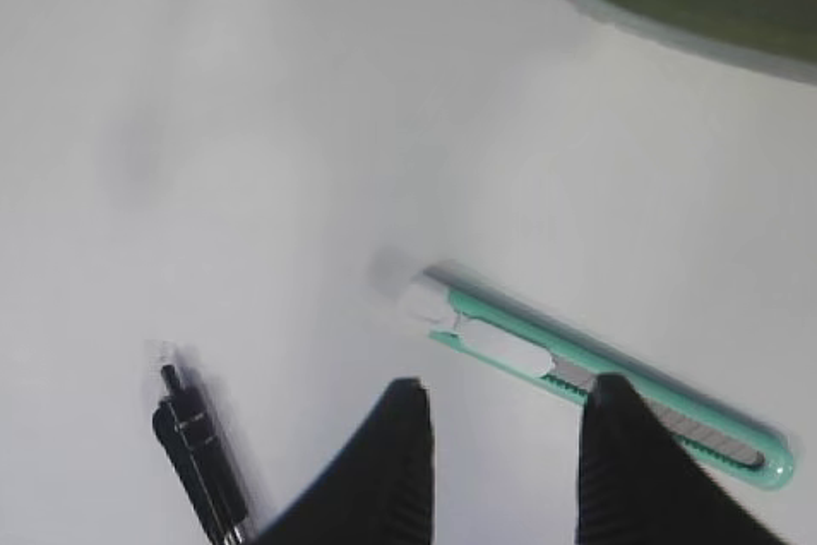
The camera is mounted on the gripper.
The black pen at 184,424 lies at roughly 25 cm from the camera.
Aiming the end effector at the black pen at 184,424 requires, in the camera image, a move down.
Relative to the gripper, the black pen at 184,424 is on the left.
